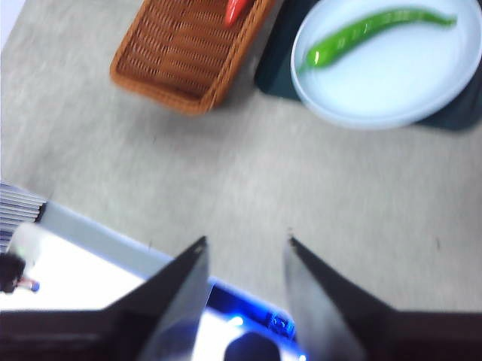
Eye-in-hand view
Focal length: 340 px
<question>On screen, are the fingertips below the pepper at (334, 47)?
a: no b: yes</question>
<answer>b: yes</answer>
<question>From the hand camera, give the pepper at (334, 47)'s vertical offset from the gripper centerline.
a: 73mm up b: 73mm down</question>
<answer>a: 73mm up</answer>
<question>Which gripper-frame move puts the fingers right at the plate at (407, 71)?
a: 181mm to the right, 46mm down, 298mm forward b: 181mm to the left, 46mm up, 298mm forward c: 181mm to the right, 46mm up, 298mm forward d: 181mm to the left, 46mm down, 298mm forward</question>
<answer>c: 181mm to the right, 46mm up, 298mm forward</answer>
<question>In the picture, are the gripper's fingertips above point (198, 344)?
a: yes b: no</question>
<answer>a: yes</answer>
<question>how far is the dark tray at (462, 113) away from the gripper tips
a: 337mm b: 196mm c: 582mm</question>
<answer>a: 337mm</answer>
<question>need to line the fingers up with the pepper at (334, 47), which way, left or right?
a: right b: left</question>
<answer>a: right</answer>
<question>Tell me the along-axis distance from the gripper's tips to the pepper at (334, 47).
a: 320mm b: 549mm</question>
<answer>a: 320mm</answer>
